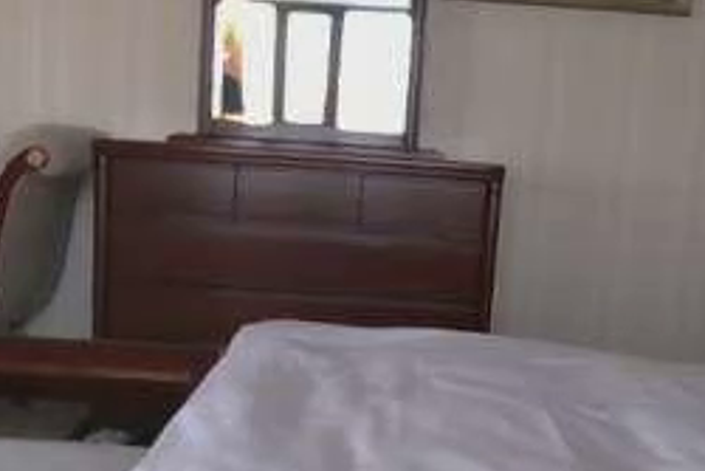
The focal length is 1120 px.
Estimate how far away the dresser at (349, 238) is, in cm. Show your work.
Actual span ≈ 112.9 cm
Endpoints: (97, 238), (494, 238)
Span in pixels = 494 − 97 = 397 px
Distance = focal length × actual span / span in pixels = 1120 × 112.9 / 397 = 318.5 cm
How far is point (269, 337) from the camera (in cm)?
164.2
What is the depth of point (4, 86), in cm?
350.0
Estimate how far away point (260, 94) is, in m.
3.507
